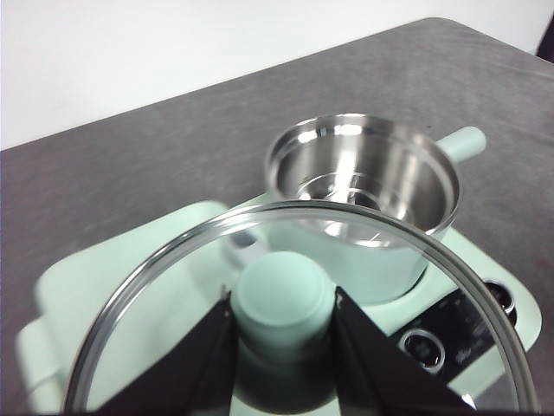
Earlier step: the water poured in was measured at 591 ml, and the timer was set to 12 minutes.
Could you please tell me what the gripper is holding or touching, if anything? The mint-green knob of a clear lid
What's the camera's distance to the point at (477, 94) (millimetres)? A rough figure will do. The depth is 678 mm.
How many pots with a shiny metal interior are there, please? There is one pot.
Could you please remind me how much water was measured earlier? The water measured 591 ml.
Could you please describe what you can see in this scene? A clear lid with a metal rim and a mint-green knob is close to the camera. Behind it, a mint-green pot with a shiny metal interior sits on a mint-green appliance with dark, silver-ringed controls. Everything is on or above a dark grey surface, with a white area in the background.
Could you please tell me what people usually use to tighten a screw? A screwdriver
